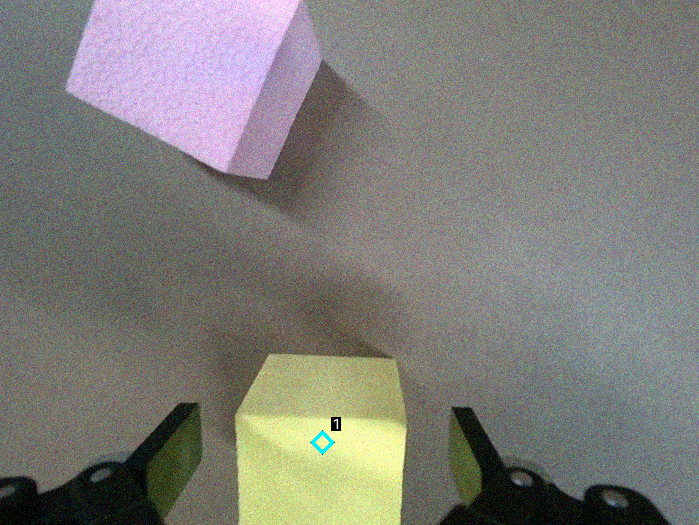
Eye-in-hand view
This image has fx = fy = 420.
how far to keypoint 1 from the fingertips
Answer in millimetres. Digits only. 11
